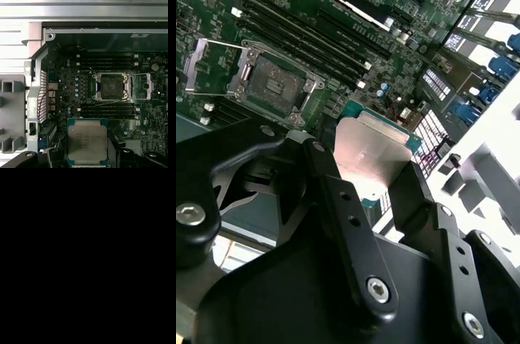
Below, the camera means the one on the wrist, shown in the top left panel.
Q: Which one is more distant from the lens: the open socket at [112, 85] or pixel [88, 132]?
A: the open socket at [112, 85]
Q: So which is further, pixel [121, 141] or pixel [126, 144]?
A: pixel [126, 144]
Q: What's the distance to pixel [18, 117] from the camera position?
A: 37.1 centimeters
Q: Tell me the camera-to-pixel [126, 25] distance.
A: 22.0 centimeters
